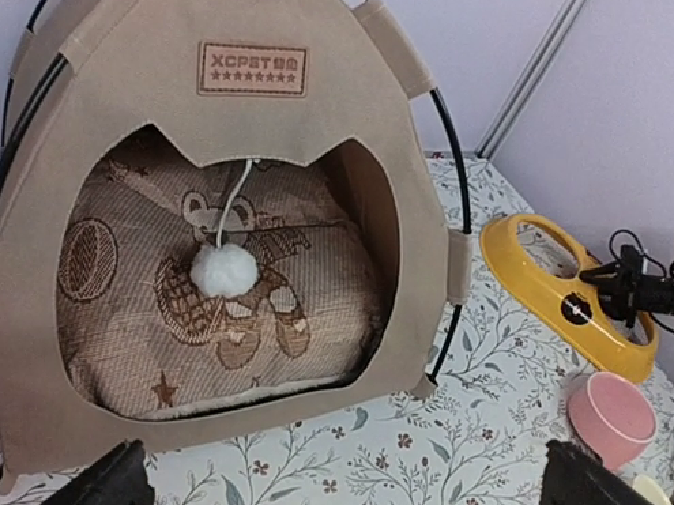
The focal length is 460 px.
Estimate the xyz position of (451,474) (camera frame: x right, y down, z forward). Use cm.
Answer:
(11.2, 22.0, 41.4)

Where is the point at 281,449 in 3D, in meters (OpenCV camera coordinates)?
(-0.049, 0.172, 0.379)

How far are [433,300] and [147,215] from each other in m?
0.24

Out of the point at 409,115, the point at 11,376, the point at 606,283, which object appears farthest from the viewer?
the point at 606,283

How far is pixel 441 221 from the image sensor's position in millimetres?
337

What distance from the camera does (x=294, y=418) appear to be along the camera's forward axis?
1.245ft

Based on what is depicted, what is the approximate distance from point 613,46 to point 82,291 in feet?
2.96

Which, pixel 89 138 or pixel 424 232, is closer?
pixel 89 138

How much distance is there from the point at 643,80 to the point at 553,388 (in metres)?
0.57

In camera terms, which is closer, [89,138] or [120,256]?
[89,138]

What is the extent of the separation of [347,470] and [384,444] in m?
0.05

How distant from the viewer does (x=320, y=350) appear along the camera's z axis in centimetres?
36.0

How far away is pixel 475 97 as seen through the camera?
83.2 cm

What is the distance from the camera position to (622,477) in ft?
1.55

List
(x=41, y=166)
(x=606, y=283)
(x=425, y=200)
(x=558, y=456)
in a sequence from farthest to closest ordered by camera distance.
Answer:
(x=606, y=283)
(x=425, y=200)
(x=41, y=166)
(x=558, y=456)

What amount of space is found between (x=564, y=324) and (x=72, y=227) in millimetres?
623

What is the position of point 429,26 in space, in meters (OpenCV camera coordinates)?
(0.142, -0.347, 0.646)

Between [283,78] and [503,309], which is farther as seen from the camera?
[503,309]

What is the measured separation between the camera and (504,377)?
20.80 inches

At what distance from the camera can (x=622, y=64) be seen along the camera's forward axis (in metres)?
0.69

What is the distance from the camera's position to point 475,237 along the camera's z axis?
718 mm

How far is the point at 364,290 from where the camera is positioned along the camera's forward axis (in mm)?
394

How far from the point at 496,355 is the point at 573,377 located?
0.450ft
